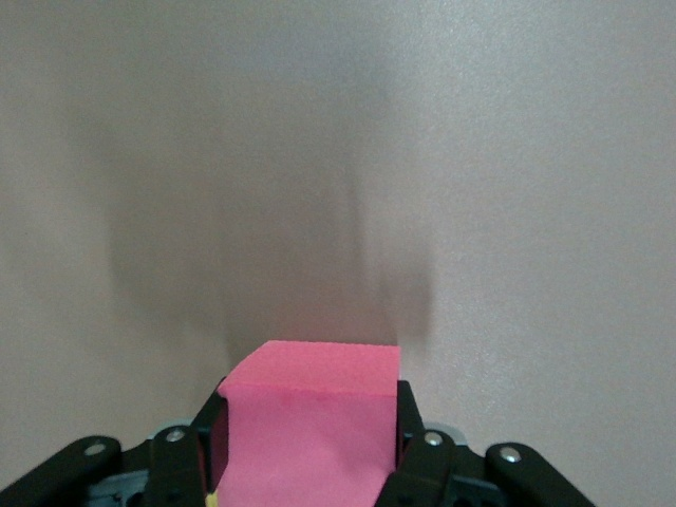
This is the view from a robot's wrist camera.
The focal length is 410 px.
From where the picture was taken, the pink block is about 13.1 cm away.
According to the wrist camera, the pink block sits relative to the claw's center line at 1.7 cm up.
